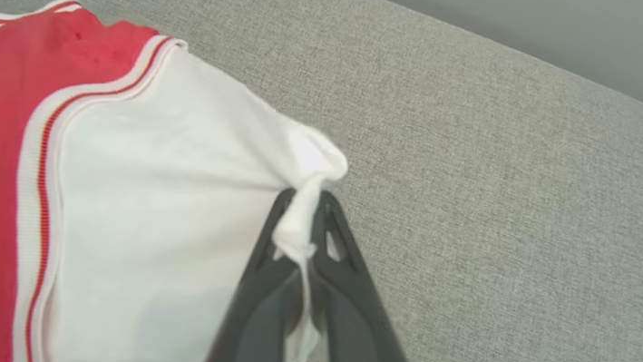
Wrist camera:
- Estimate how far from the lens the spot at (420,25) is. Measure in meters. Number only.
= 0.289
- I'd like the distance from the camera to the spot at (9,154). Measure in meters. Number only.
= 0.192
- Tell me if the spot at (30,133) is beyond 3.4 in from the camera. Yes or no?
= yes
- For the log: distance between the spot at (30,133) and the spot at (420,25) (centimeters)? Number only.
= 23.3
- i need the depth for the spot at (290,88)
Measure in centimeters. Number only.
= 24.8
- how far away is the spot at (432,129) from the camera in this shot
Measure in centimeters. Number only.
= 25.8
